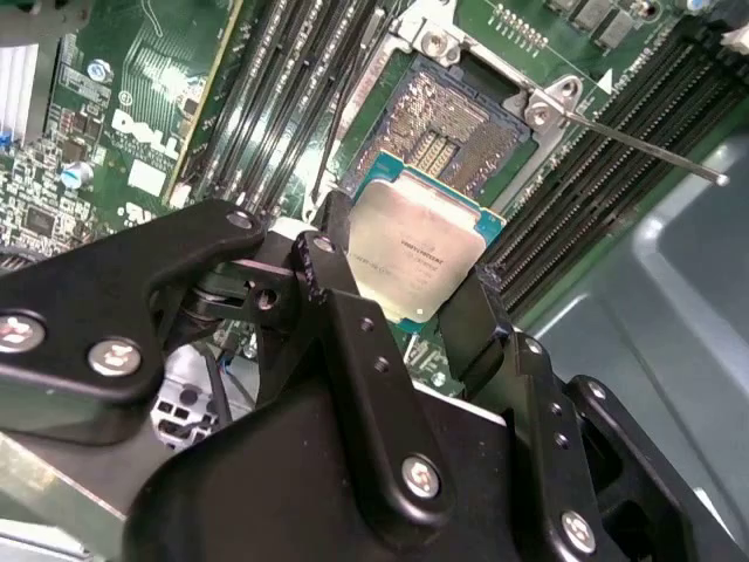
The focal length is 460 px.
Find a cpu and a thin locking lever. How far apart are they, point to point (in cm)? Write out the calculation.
Cpu: pixel (416, 252), depth ≈ 14.5 cm
Thin locking lever: pixel (639, 144), depth ≈ 12.9 cm
Offset in the image plane ≈ 6.8 cm
Depth offset = 14.5 - 12.9 = 1.6 cm
Total distance = sqrt(offset in the image plane^2 + depth offset^2) = sqrt(6.8^2 + 1.6^2) = 7.0 cm
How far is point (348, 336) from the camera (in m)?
0.08
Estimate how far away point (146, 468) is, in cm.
5.9
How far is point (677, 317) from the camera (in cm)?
16.1
